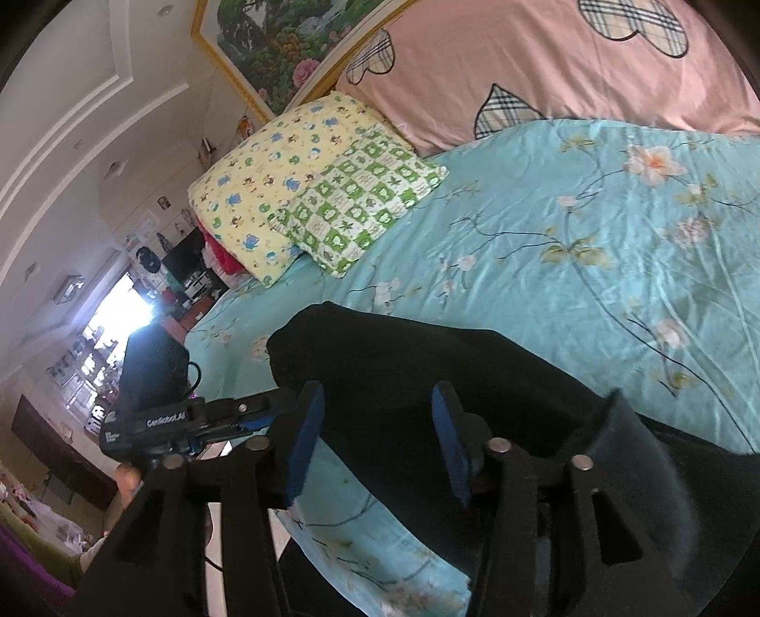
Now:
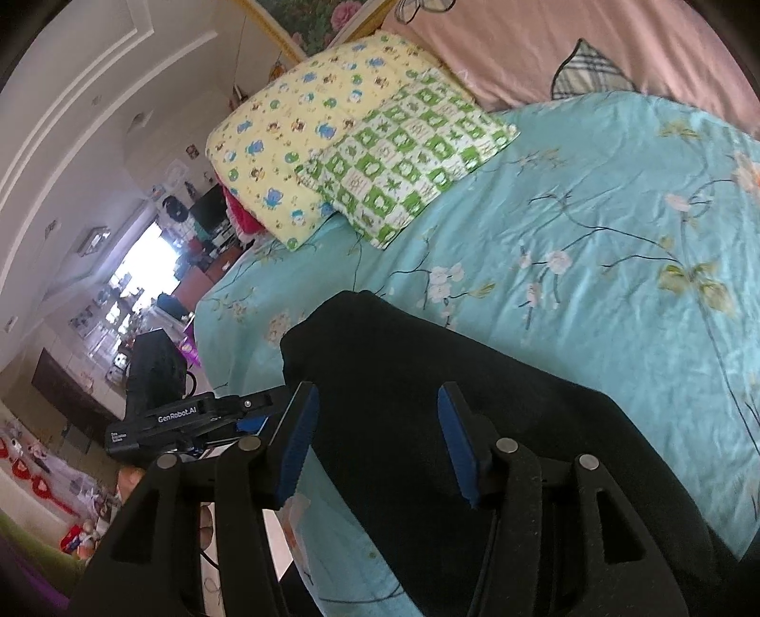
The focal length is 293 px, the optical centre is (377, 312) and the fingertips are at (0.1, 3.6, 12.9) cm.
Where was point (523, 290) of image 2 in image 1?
[440, 286]
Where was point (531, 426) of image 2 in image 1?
[454, 368]
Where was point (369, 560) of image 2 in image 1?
[344, 485]
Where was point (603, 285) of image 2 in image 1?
[498, 270]
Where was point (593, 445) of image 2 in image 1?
[500, 369]
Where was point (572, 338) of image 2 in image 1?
[474, 308]
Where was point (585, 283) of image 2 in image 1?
[484, 272]
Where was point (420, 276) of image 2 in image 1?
[369, 291]
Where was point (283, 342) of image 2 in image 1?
[268, 345]
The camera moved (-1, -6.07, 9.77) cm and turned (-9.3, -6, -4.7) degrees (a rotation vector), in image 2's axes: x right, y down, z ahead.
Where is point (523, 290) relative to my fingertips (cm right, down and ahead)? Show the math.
Match in image 1: (440, 286)
Lens distortion: small
Corrected for the turn = (440, 286) rotated by (9.3, 6, 4.7) degrees = (479, 242)
Disparity in y = 242 - 290 = -48 px
Pixels from centre = 242 - 312 = -70 px
Depth = (focal length * move down - pixels from centre * move ahead) / disparity = (293 * (-6.07) - (-70) * 9.77) / (-48) = (-1778.51 - (-683.9)) / (-48) = -1094.61 / (-48) = 22.8 cm
Right of the camera: about 12.5 cm
Down from the camera: about -1.9 cm
From the fingertips = (right, down, depth) - fingertips = (12.5, -1.9, 22.8) - (0.1, 3.6, 12.9) = (12.4, -5.5, 9.9) cm
Between the fingers? no
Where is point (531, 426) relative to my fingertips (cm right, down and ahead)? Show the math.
Match in image 1: (454, 368)
Lens distortion: too large to triangulate
Estimated depth: about 14.0 cm
Right of the camera: about 8.8 cm
Down from the camera: about 6.5 cm
From the fingertips = (right, down, depth) - fingertips = (8.8, 6.5, 14.0) - (0.1, 3.6, 12.9) = (8.7, 2.9, 1.1) cm
Between the fingers? no
